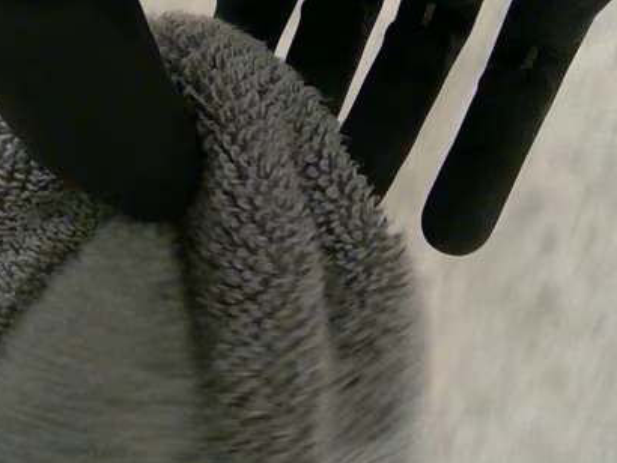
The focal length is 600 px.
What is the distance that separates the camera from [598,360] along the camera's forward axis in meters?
0.502

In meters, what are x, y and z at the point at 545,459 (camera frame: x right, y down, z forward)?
(0.197, 0.191, 0.503)

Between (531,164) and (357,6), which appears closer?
(357,6)

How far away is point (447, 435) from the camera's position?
533 mm

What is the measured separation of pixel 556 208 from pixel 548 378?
0.147 m

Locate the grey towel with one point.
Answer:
(101, 405)

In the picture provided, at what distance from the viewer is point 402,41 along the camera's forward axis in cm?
14.7

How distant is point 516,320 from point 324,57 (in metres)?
0.435

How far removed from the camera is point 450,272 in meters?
0.556

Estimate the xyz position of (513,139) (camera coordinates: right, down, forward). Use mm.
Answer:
(45, -20, 133)

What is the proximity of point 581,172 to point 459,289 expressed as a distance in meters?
0.146

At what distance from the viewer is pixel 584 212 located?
1.715 ft

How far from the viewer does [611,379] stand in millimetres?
496

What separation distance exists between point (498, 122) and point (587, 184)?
17.32 inches

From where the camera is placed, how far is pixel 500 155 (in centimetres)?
13.4

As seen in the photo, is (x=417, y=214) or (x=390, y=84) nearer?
(x=390, y=84)

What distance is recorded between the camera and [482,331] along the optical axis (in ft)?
1.765
